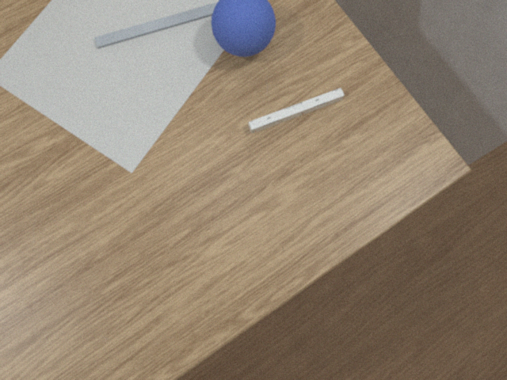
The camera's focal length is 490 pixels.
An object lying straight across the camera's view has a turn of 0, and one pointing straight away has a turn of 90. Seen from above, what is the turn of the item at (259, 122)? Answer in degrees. 22 degrees.
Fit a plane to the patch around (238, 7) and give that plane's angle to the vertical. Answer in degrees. 81 degrees.
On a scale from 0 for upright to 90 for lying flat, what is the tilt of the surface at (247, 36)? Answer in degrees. 37 degrees.
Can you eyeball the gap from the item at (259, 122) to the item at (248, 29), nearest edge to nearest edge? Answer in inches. 3 inches.
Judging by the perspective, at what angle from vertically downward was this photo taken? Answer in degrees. 13 degrees.
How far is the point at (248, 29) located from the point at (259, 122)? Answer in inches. 4 inches.
